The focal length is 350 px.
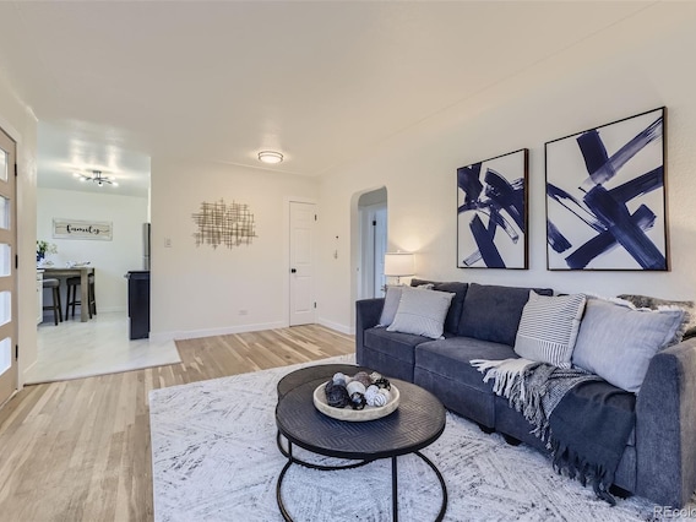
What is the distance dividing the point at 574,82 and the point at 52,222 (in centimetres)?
793

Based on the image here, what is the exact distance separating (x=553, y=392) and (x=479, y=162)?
82.5 inches

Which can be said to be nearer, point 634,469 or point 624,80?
point 634,469

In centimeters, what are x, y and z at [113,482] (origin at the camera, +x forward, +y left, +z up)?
(166, 114, -107)

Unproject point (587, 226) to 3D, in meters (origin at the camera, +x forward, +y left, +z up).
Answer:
(2.41, -1.63, 0.24)

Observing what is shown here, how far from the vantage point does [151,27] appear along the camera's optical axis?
2.00 metres

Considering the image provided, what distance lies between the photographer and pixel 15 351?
9.06 ft

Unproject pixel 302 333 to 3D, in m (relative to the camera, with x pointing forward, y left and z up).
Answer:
(4.96, 0.66, -1.04)

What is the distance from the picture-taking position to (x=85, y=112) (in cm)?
312

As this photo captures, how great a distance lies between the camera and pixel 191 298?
4769 millimetres

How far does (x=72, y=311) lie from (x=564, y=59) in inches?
303

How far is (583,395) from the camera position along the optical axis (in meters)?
1.66

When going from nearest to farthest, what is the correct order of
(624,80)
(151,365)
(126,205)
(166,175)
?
(624,80)
(151,365)
(166,175)
(126,205)

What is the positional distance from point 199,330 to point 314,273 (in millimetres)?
1916

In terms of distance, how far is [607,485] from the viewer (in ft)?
5.07

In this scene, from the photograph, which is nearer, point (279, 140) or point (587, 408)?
point (587, 408)

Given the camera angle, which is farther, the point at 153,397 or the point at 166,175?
the point at 166,175

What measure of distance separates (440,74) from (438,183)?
3.91 ft

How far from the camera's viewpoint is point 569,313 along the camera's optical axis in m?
2.06

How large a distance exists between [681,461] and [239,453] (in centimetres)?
200

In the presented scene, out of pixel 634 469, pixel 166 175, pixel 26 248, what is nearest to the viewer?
pixel 634 469

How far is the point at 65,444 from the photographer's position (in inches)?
79.1

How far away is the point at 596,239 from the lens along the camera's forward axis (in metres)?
2.36
